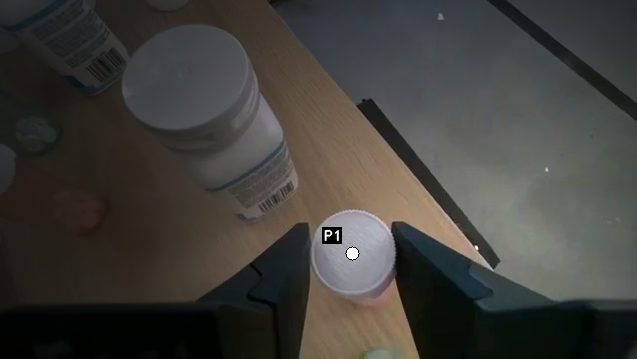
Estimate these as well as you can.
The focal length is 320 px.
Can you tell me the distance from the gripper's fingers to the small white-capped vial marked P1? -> 0.6 inches
